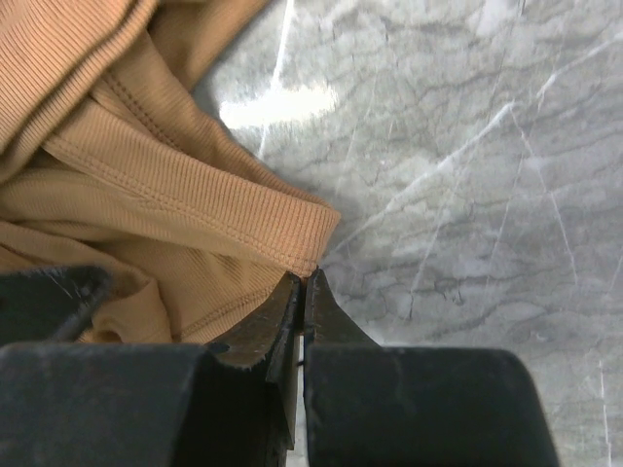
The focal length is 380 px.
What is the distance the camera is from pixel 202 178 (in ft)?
0.445

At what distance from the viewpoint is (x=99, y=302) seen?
14.6 centimetres

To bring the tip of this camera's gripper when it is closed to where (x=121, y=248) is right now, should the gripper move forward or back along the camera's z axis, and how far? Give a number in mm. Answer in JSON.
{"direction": "forward", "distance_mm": 20}

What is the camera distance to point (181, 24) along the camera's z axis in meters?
0.140

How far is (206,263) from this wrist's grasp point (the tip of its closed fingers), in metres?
0.045

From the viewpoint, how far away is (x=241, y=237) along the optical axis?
0.135 metres

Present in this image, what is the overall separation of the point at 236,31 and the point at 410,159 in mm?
81

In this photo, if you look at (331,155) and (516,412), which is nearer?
(516,412)

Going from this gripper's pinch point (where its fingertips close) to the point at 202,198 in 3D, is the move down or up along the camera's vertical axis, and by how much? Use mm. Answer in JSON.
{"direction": "up", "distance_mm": 30}

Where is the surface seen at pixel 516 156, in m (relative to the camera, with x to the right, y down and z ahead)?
(0.068, -0.026, 0.131)

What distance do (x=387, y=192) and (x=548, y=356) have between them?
8.9 centimetres

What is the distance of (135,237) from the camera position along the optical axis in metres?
0.166

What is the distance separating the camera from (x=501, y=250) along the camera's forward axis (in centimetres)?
14.0

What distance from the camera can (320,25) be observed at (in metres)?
0.136

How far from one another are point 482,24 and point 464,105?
2.6cm

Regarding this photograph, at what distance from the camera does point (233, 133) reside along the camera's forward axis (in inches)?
6.07

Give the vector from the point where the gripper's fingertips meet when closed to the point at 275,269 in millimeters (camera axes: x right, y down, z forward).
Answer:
(-12, -4, 2)

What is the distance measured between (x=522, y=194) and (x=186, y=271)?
0.448 ft

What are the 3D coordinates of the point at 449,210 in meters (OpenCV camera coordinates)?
(0.048, -0.008, 0.141)

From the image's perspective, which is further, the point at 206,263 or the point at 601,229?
the point at 206,263

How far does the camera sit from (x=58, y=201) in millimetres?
159

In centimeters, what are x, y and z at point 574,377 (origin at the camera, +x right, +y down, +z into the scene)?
(9.8, 5.6, 14.5)

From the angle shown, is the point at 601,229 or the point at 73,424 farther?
the point at 601,229

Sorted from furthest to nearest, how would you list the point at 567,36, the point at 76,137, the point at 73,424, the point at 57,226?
1. the point at 57,226
2. the point at 76,137
3. the point at 567,36
4. the point at 73,424

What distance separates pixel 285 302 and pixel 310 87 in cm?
8.2

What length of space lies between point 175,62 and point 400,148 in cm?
9.1

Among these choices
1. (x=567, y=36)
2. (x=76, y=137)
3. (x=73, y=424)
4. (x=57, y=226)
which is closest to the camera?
(x=73, y=424)
